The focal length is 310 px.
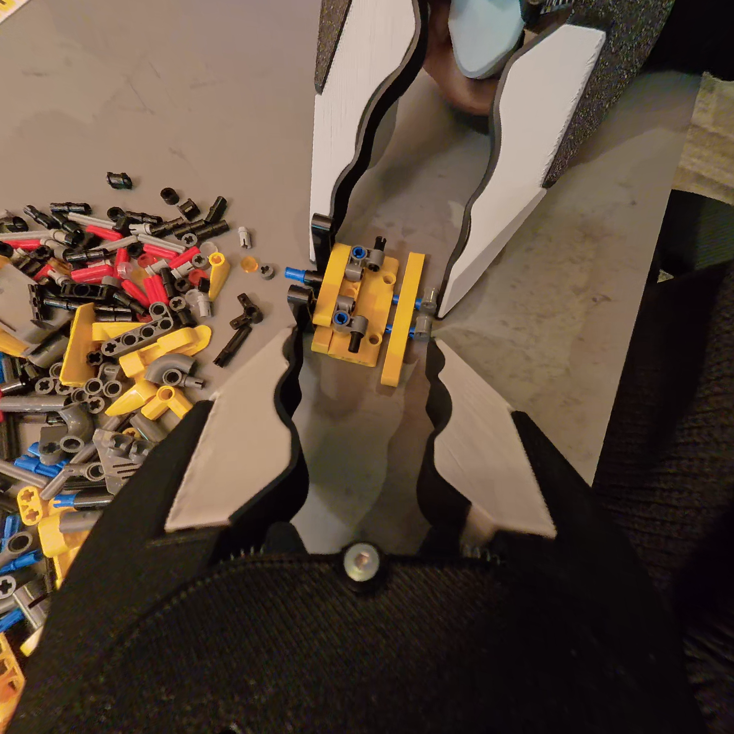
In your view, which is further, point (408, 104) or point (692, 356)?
point (408, 104)

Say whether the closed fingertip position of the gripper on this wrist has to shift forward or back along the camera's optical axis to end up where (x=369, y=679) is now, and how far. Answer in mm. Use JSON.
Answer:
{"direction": "back", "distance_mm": 112}

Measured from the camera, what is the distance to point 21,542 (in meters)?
0.120

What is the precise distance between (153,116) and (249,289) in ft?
0.391

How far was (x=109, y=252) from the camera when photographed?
0.492 feet

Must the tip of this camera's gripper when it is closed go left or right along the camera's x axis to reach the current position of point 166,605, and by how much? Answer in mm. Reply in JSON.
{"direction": "left", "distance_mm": 31}

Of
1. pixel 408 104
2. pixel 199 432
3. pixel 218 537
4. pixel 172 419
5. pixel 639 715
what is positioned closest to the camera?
pixel 639 715

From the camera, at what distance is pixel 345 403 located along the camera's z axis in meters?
0.147

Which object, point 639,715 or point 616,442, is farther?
point 616,442

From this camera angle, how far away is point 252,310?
0.486 ft

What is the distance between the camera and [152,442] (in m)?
0.128

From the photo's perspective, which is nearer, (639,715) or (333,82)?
(639,715)

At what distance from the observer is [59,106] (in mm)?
169

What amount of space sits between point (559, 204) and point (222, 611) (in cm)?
23.1

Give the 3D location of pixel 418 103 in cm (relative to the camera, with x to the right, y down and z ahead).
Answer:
(3.2, -16.2, 18.9)

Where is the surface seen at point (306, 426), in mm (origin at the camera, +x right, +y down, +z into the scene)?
(-28, 27, 143)

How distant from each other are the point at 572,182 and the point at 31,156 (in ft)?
0.984

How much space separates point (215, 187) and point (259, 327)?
84mm

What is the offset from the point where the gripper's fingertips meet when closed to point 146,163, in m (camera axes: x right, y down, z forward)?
(-0.119, -0.095, 0.013)

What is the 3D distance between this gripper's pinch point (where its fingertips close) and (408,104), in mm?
152

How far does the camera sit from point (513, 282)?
168 mm

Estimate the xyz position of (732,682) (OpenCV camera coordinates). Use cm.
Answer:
(11.8, 10.2, 9.9)

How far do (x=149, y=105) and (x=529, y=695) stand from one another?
0.273 metres

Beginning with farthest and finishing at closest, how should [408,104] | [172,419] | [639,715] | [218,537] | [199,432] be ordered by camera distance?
[408,104] > [172,419] > [199,432] > [218,537] > [639,715]

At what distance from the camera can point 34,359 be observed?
0.433 ft

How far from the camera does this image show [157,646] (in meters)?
0.043

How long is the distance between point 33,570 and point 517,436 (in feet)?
0.612
